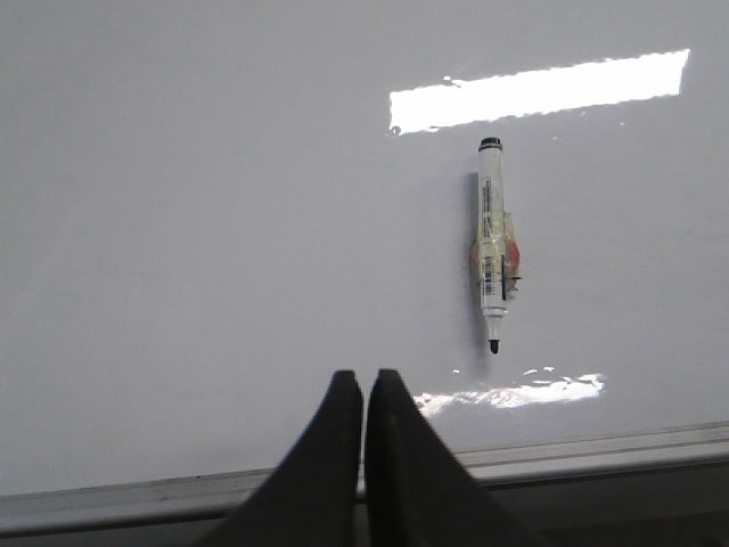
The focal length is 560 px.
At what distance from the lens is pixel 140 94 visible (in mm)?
397

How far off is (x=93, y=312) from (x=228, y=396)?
0.331 feet

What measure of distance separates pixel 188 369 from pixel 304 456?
0.284 metres

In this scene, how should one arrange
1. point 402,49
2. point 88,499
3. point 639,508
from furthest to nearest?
point 402,49
point 639,508
point 88,499

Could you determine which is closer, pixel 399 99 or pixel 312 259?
pixel 312 259

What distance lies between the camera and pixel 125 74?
401mm

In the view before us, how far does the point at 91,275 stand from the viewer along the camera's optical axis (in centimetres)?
36.0

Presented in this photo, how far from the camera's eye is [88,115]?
1.287 ft

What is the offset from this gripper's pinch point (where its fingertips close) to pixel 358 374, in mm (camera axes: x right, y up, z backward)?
(-4, -42, -226)

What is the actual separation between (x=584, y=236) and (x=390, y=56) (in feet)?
0.605

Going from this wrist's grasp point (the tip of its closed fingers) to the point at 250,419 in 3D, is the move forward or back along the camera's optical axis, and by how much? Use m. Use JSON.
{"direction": "forward", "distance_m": 0.219}

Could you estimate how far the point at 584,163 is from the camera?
1.253ft

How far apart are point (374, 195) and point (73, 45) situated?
0.802 feet

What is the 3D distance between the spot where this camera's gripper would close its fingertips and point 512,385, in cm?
24.6

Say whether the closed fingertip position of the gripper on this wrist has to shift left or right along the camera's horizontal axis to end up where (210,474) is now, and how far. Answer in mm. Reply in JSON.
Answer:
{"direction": "left", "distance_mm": 89}

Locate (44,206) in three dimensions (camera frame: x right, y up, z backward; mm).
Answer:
(-211, 29, -374)

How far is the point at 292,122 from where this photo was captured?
0.391 meters

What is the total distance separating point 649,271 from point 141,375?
1.060ft

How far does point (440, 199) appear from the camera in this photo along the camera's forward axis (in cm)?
37.5

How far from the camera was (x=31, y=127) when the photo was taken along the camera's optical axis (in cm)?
39.0

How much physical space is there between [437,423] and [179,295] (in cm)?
17.8

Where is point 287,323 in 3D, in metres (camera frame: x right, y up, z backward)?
(-0.049, -0.045, -0.351)

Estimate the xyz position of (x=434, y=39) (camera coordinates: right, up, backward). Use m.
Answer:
(0.050, 0.153, -0.408)

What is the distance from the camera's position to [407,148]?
386 mm

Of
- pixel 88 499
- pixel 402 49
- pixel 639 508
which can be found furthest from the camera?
pixel 402 49

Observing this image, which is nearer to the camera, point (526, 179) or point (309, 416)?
point (309, 416)

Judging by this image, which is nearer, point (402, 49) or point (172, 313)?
point (172, 313)
